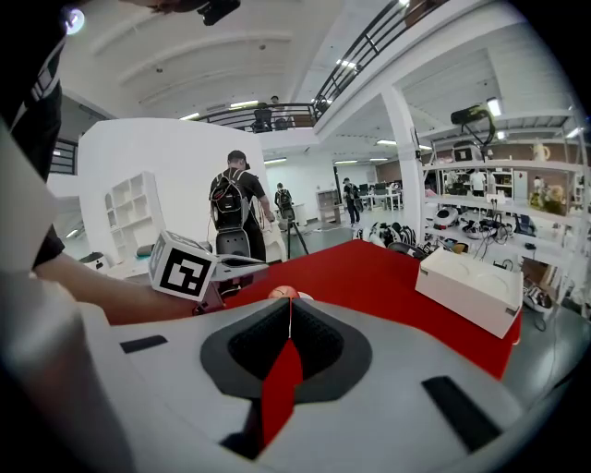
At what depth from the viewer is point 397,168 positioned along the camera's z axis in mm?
4402

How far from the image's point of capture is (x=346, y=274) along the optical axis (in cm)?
43.2

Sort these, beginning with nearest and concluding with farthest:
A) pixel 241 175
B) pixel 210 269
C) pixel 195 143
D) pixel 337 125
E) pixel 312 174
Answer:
pixel 210 269 < pixel 241 175 < pixel 195 143 < pixel 337 125 < pixel 312 174

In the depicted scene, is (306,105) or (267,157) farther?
(267,157)

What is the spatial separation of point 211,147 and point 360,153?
17.460 ft

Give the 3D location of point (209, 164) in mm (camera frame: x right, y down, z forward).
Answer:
(-1202, -958, 1696)

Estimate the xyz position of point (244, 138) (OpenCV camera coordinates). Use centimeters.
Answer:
(-71.6, -136.1, 173.5)

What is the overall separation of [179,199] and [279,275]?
209.5cm

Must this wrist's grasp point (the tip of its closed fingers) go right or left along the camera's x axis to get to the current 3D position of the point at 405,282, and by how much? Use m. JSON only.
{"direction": "right", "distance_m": 0.318}

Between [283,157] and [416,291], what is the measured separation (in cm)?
469.3

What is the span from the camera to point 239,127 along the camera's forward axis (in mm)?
3064

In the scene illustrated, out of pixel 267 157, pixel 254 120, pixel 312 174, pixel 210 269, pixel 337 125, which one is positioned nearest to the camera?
pixel 210 269

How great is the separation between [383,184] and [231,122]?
5579mm

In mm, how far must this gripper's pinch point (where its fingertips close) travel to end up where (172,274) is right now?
142

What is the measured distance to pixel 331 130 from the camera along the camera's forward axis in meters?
2.75

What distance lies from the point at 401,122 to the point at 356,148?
389.3cm

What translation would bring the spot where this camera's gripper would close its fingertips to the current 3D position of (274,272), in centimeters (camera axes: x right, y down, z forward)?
(-7.0, 10.9, 43.6)

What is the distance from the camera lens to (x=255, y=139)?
5.855 ft

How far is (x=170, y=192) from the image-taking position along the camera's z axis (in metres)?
1.62

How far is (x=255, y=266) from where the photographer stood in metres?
0.24

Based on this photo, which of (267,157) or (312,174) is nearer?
(267,157)

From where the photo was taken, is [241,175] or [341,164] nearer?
[241,175]

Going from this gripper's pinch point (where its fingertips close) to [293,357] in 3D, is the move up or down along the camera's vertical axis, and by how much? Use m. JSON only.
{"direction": "down", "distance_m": 0.178}

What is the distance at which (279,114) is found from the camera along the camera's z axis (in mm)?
3283

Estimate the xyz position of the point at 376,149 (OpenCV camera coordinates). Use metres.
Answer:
(3.267, -3.304, 4.604)

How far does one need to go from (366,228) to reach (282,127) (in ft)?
10.69

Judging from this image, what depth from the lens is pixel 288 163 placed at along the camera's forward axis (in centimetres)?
448.0
